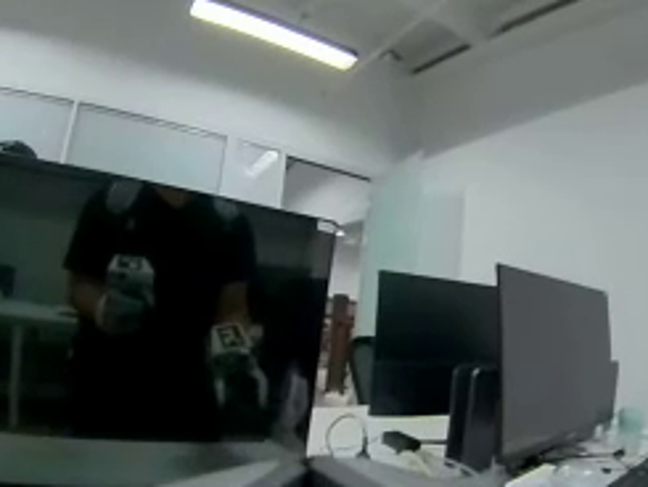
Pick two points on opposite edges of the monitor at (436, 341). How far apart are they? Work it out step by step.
Physical span: about 35.5 cm
Opposite edges: (433, 414), (439, 279)
Span in the image = sqrt((439 - 433)^2 + (414 - 279)^2) = 135 px
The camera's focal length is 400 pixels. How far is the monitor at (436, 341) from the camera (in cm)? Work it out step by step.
Depth = focal length * physical span / span in the image = 400 * 35.5 / 135 = 105.2 cm
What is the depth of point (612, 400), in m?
0.940
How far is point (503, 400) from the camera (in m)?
0.639
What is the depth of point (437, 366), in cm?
98.7
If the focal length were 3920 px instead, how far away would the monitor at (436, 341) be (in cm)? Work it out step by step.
Depth = focal length * physical span / span in the image = 3920 * 35.5 / 135 = 1030.8 cm
